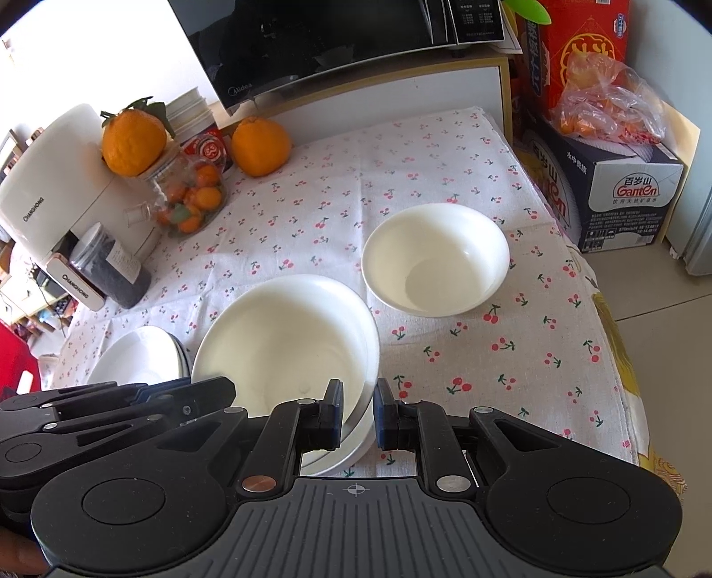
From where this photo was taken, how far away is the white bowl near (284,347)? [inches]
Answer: Close to 7.2in.
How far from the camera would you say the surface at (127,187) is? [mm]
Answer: I'd estimate 387mm.
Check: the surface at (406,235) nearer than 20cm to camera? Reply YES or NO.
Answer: NO
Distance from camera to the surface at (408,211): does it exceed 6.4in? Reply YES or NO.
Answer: YES
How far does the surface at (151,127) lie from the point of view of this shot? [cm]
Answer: The depth is 32.9cm.
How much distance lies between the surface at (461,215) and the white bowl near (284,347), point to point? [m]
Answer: Best guess: 0.179m.
